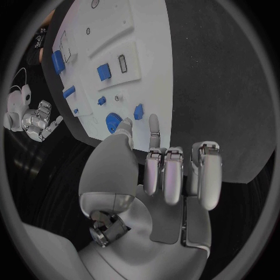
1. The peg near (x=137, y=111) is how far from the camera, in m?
Somewhere near 0.137 m.
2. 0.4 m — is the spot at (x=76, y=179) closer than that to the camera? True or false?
False
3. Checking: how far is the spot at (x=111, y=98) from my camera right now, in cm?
Around 16.3 cm.
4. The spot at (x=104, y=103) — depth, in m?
That's 0.180 m.
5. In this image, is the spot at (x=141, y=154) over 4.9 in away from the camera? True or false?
True
